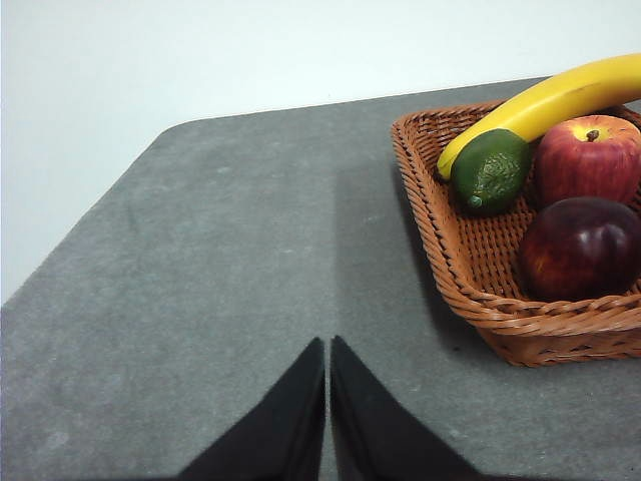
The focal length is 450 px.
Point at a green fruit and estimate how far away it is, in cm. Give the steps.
Position in the image: (491, 170)
Endpoints: (467, 211), (512, 132)
Apparent size = sqrt((512 - 467)^2 + (211 - 132)^2) = 91 px
True size ≈ 7.1 cm
Depth = focal length * true size / apparent size = 450 * 7.1 / 91 = 35.1 cm
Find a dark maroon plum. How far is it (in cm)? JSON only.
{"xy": [581, 248], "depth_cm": 24.0}
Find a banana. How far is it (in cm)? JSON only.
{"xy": [546, 103], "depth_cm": 37.6}
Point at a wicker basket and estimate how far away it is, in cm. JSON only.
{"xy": [471, 286], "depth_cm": 22.1}
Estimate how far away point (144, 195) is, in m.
0.499
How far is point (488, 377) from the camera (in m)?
0.248
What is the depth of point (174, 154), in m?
0.612
